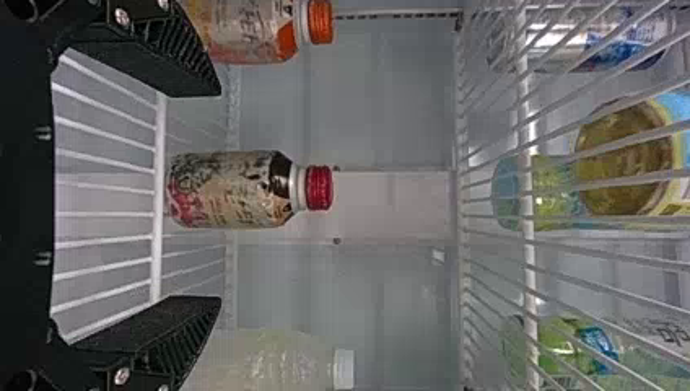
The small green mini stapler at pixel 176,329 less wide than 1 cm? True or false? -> I don't see any small green mini stapler in this image.
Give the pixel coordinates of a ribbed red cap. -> 319,188
